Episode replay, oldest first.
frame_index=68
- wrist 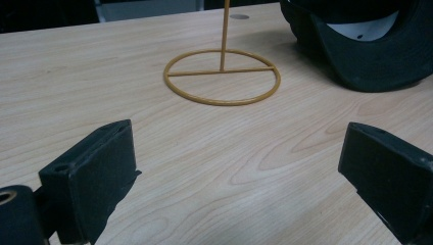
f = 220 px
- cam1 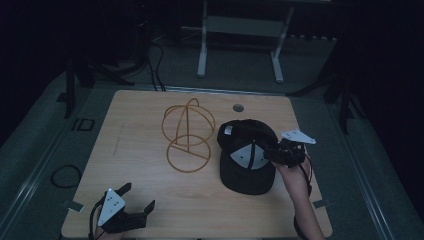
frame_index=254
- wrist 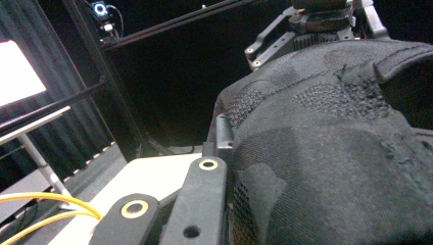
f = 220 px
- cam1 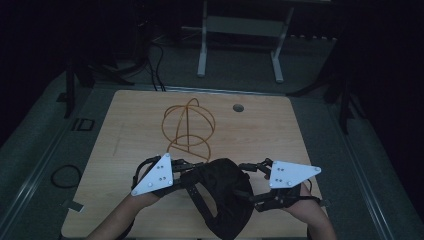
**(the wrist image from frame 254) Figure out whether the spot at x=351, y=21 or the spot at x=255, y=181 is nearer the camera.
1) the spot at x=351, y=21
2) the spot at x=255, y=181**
2

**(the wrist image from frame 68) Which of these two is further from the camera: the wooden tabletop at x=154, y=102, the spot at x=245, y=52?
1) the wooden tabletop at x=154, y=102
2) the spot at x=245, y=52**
2

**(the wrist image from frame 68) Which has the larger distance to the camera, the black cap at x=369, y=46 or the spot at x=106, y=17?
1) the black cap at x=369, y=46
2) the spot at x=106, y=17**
2

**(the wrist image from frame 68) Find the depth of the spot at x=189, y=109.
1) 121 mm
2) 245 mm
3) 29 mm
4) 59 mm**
2

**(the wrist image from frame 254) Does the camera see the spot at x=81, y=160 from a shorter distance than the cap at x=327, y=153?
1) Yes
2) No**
2

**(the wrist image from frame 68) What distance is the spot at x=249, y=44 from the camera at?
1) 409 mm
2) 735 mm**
1

